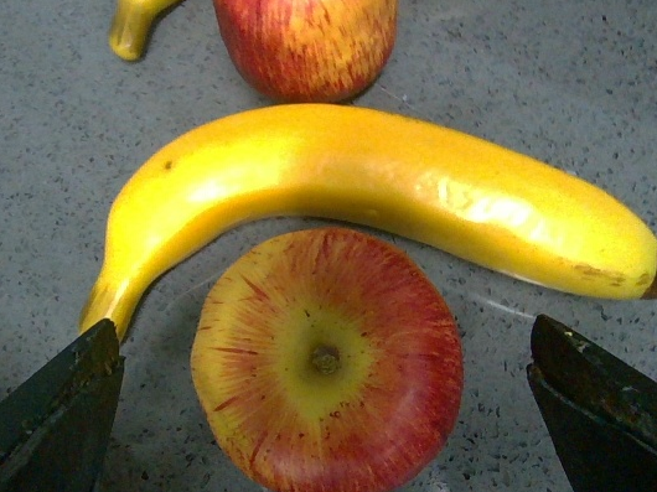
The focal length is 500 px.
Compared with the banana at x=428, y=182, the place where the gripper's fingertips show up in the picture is lower.
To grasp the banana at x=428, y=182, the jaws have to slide right.
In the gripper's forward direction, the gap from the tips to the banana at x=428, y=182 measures 6 cm.
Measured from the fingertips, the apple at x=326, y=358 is 2 cm away.
